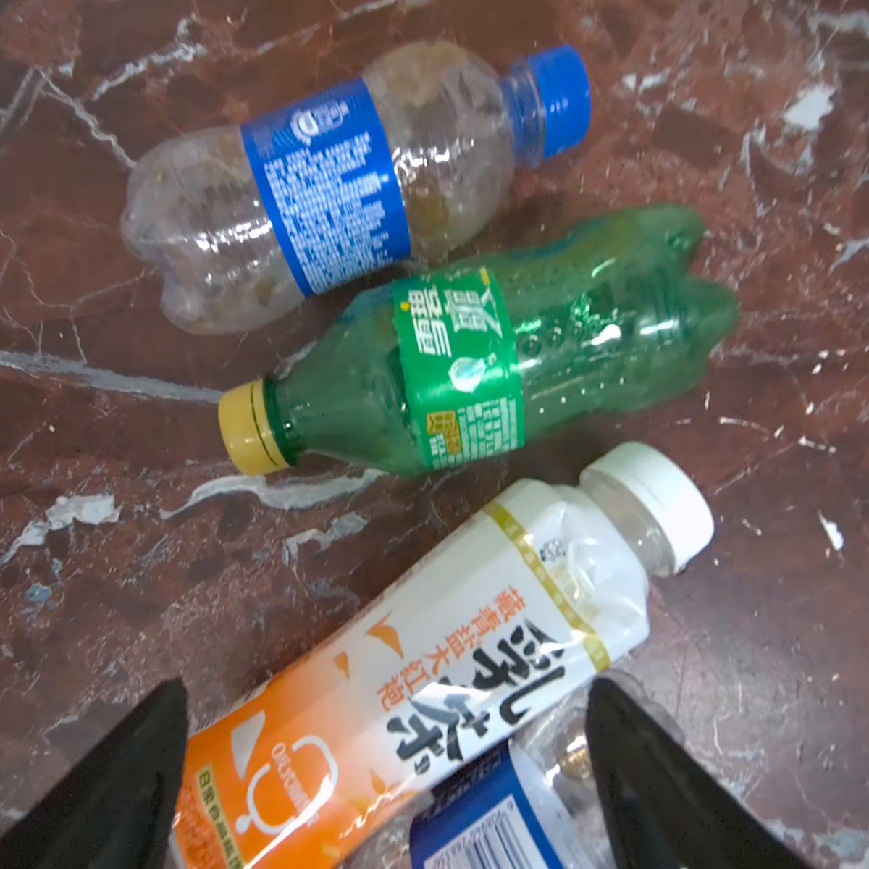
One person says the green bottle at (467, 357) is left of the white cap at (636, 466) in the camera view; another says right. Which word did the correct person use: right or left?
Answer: left
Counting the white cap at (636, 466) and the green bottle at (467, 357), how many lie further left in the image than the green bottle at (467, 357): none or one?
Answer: none
